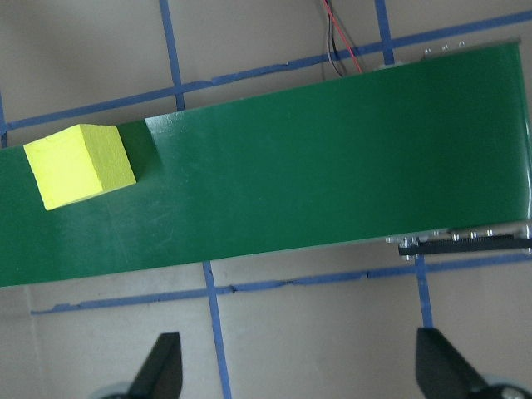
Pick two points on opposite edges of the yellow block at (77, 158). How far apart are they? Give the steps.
True size ~ 6.4 cm
Opposite edges: (67, 128), (90, 196)
Apparent size = sqrt((90 - 67)**2 + (196 - 128)**2) = 72 px
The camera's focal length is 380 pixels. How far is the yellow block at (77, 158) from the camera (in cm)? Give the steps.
Depth = focal length * true size / apparent size = 380 * 6.4 / 72 = 33.8 cm
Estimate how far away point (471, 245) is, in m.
0.369
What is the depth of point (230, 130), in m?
0.371
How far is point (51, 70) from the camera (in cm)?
48.0
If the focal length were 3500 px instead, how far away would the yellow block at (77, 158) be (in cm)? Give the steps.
Depth = focal length * true size / apparent size = 3500 * 6.4 / 72 = 311.1 cm
